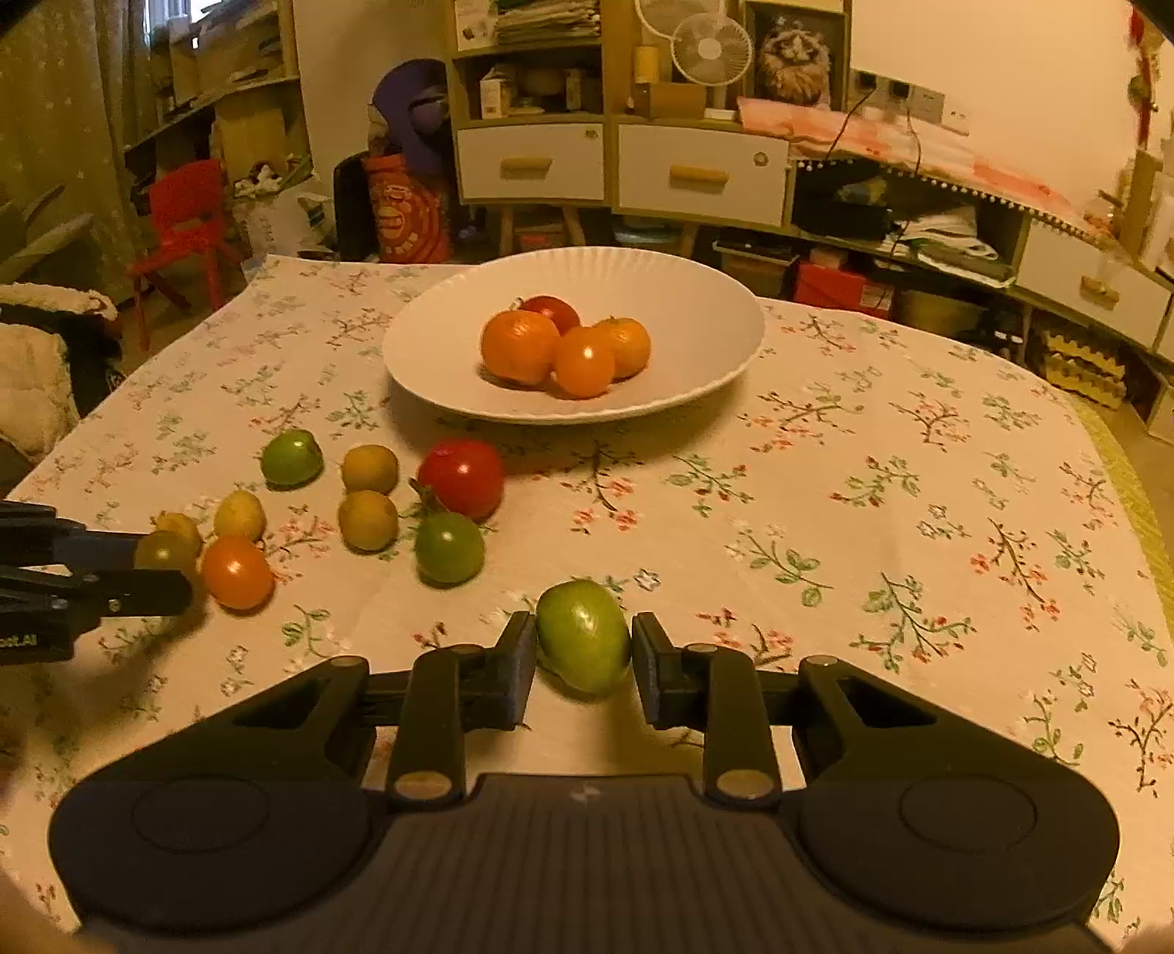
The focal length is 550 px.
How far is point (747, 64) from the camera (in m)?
0.872
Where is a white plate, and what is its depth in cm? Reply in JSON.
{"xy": [706, 326], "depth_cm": 30.3}
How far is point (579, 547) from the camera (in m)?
0.219
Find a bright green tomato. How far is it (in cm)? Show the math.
Location: (450, 548)
Opposite edges: (449, 512), (449, 584)
Size in pixels = 584 - 512 = 72 px
Physical size ≈ 2.7 cm
Depth = focal length × physical size / size in pixels = 550 × 2.7 / 72 = 20.6 cm
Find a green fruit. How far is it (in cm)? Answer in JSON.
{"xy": [585, 643], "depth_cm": 14.0}
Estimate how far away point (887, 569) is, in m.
0.195
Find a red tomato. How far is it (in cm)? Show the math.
Location: (462, 472)
Opposite edges: (433, 447), (499, 502)
Size in pixels = √((499 - 433)² + (502 - 447)²) = 86 px
Physical size ≈ 3.6 cm
Depth = focal length × physical size / size in pixels = 550 × 3.6 / 86 = 23.0 cm
